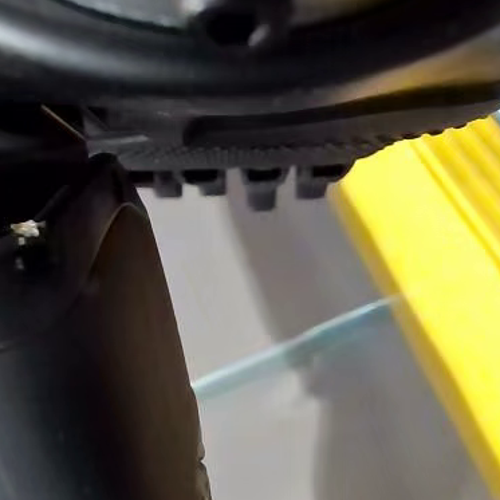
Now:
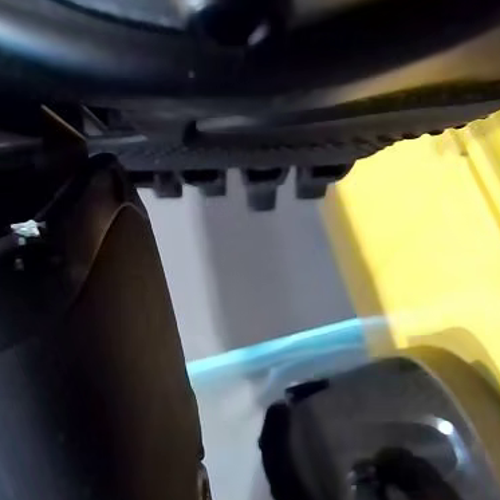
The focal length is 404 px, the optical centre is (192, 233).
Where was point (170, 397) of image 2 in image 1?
on the gripper
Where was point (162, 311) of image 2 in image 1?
on the gripper
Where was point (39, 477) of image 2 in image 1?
on the gripper
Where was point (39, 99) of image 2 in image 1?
on the gripper
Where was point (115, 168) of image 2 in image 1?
on the gripper
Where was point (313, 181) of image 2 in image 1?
on the gripper
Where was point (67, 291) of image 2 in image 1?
on the gripper
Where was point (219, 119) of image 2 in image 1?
on the gripper
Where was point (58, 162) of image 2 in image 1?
on the gripper
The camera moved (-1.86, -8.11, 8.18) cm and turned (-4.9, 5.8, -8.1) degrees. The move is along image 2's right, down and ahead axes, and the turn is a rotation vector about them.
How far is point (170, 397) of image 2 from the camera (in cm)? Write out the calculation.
Match in image 1: it moves with the camera, so can't triangulate
Depth: about 8.1 cm
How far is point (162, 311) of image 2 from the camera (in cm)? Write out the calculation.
Match in image 1: it moves with the camera, so can't triangulate
Depth: about 8.1 cm
